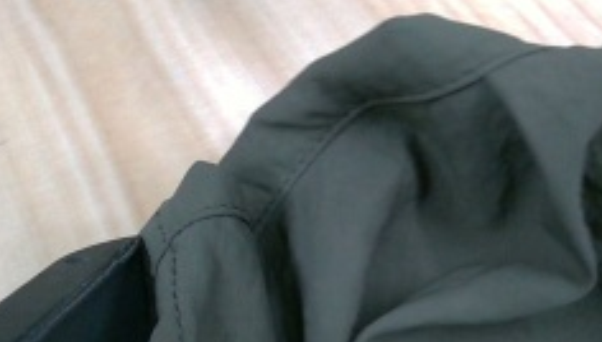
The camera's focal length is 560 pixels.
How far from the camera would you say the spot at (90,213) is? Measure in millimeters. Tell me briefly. The camera sees the spot at (90,213) at a depth of 115 mm.
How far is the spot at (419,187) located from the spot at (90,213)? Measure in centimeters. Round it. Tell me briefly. The distance separating the spot at (419,187) and the spot at (90,213) is roughly 7 cm.
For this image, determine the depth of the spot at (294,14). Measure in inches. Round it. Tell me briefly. The spot at (294,14) appears at a camera distance of 5 in.
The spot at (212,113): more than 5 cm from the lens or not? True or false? True.
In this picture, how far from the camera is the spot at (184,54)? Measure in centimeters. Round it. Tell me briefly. The spot at (184,54) has a depth from the camera of 13 cm.
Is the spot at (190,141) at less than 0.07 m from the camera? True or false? False.
